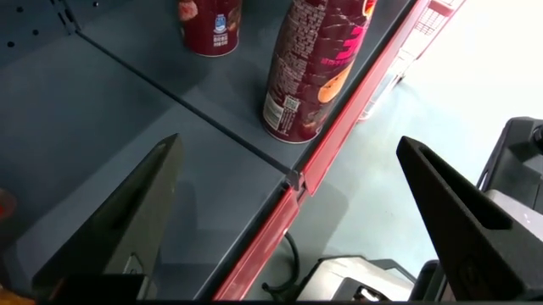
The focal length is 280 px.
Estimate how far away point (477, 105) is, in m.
1.683
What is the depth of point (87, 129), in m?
0.258
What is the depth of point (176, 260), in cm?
21.6
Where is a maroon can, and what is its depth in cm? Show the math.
Location: (209, 18)
Endpoints: (181, 28), (238, 28)
Size in pixels = 238 − 181 = 57 px
Actual size ≈ 6.1 cm
Distance = focal length × actual size ÷ size in pixels = 280 × 6.1 ÷ 57 = 30.0 cm
